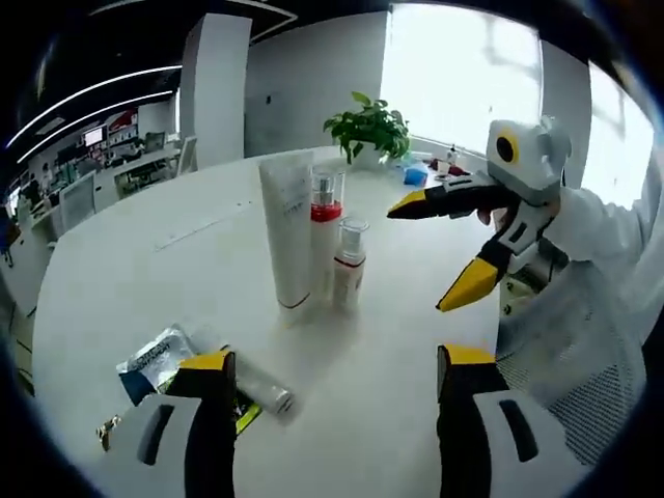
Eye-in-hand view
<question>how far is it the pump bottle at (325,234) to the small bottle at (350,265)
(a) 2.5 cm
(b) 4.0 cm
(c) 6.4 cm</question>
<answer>b</answer>
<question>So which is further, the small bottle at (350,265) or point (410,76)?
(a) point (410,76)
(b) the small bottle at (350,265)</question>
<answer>a</answer>
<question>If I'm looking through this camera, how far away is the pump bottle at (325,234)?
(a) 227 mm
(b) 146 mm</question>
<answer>a</answer>
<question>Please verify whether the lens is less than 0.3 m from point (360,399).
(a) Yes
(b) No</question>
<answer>a</answer>
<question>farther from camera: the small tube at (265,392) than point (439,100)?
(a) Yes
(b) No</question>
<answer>b</answer>
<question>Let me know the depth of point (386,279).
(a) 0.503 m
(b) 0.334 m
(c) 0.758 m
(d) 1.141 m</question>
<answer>b</answer>
